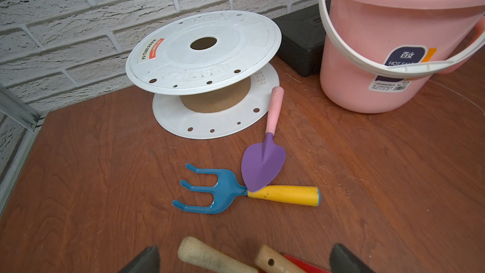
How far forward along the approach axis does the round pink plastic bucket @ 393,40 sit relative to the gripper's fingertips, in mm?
193
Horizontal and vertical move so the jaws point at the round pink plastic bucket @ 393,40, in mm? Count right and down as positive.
+184, -101
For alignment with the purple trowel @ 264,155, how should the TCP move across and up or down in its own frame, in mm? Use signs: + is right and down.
+32, +56
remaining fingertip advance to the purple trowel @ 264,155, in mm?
203
